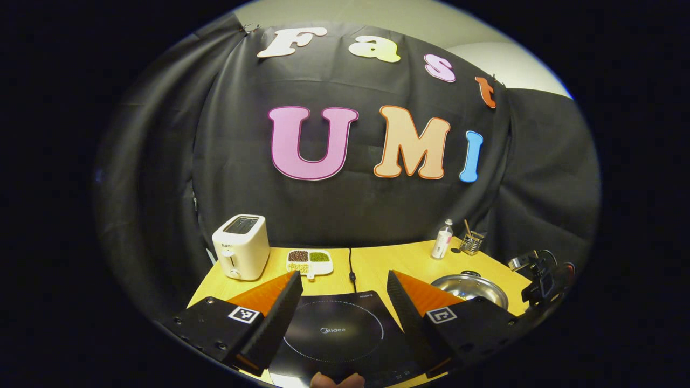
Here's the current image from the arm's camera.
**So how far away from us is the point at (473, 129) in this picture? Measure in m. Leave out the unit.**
0.584

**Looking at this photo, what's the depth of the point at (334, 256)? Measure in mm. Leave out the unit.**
605

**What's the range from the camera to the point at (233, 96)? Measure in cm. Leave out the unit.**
44.9

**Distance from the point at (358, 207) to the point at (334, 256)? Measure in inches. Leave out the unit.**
8.9

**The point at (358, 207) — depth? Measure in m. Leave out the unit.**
0.641

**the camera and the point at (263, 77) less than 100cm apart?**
yes

